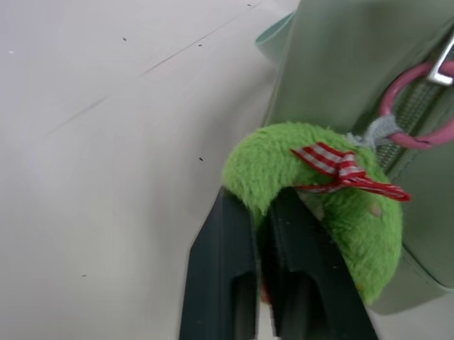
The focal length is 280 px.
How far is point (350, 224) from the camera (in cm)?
7.8
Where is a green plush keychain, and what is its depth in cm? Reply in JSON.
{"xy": [339, 177], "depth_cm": 7.6}
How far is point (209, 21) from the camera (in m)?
0.315
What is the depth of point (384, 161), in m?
0.087
